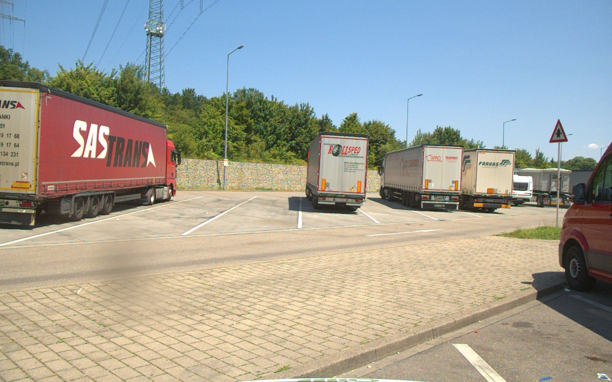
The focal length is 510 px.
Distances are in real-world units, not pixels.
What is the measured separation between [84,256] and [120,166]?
1127cm

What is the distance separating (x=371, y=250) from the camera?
1119 cm

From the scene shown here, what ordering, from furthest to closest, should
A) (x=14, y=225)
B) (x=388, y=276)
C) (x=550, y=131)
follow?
(x=550, y=131) > (x=14, y=225) > (x=388, y=276)

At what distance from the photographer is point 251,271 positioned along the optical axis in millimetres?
8169

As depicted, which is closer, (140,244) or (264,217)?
(140,244)

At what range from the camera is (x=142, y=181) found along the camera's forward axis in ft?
78.6

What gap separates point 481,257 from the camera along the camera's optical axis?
34.7 ft

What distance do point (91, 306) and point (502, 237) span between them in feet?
38.9

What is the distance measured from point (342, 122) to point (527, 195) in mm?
31906

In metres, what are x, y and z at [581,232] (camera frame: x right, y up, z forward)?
(4.23, -0.66, 8.05)

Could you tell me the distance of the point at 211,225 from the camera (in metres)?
18.1

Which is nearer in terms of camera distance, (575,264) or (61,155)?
(575,264)

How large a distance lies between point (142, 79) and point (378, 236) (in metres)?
38.0

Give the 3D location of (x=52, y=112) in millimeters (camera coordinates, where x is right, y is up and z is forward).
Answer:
(-7657, 2137, 15249)

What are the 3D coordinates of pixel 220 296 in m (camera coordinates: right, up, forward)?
(-1.12, -1.29, 6.37)

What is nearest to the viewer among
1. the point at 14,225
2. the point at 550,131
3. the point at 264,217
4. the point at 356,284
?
the point at 356,284

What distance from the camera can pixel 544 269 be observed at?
937 cm

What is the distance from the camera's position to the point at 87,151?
17.8 meters

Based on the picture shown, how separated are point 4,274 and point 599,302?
8948 mm

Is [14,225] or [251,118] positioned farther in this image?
[251,118]

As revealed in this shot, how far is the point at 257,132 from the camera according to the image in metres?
56.2

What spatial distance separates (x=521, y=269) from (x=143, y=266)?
6776 mm

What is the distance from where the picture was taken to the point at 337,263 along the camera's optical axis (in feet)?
30.5
